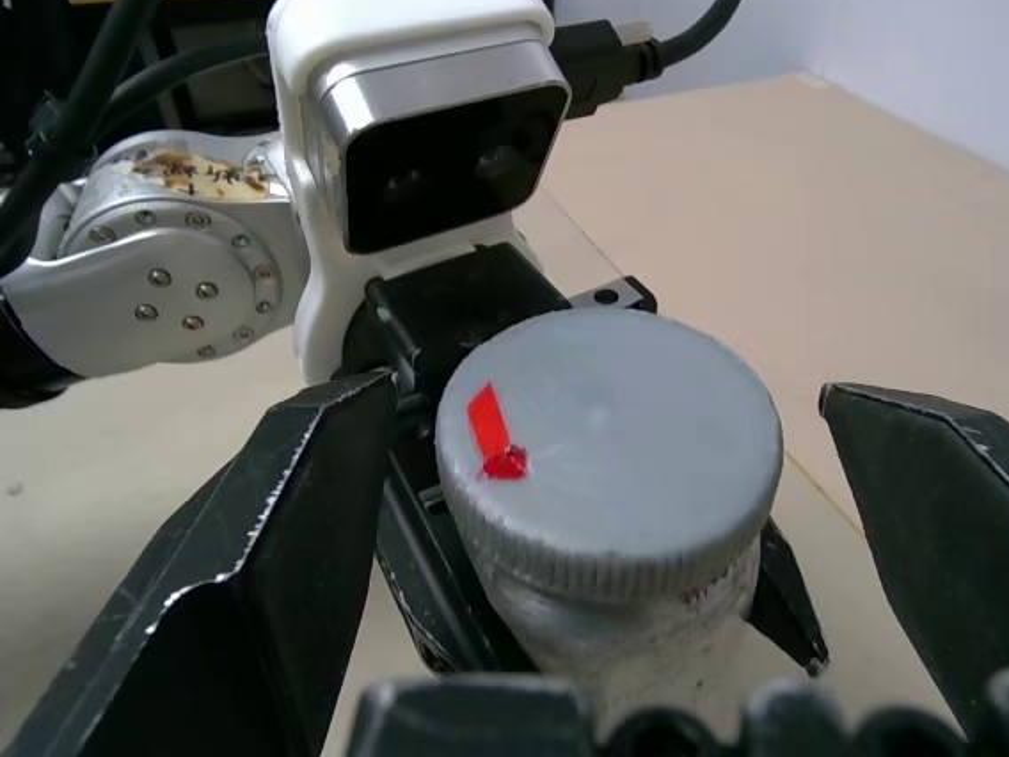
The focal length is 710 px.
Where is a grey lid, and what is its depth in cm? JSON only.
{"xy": [649, 432], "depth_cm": 9.4}
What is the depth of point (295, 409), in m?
0.076
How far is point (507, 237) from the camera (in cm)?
16.2
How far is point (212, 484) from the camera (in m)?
0.066
